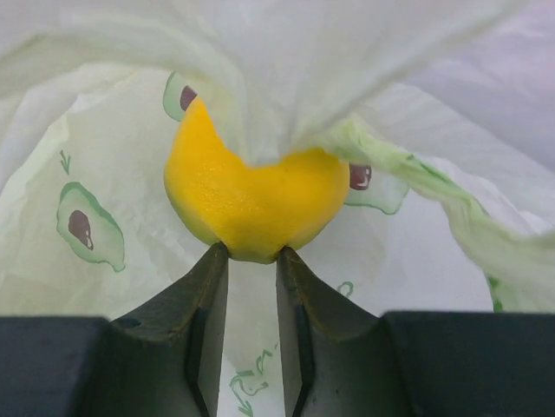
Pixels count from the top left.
Input: how far is the surface at [493, 175] from the surface at [509, 75] in real life
(in cm) No need to be exact.
Output: 6 cm
Input: Tell me how far into the scene the surface at [31, 269] sits, measured from the camera. (in cm) No need to be exact.
Output: 21 cm
Input: Checking: how far is the surface at [509, 75] from my camera right now, in cm? No need to be exact.
Output: 22 cm
Input: what depth is the surface at [260, 387] at
(in cm) No need to be exact.
Output: 19 cm
Input: Ranking the surface at [518, 254] and the surface at [360, 393] by distance from the camera, which comes out farther?
Output: The surface at [518, 254]
Input: Find the depth of the surface at [254, 131]. (in cm) No need to be exact.
Output: 16 cm
Input: Tell me the distance from the camera to the surface at [493, 175]. (in cm) No need to be exact.
Output: 22 cm
Input: Report the point-to-point distance between the surface at [518, 254] and the surface at [260, 387]. (in cm) No need to be exact.
Output: 16 cm
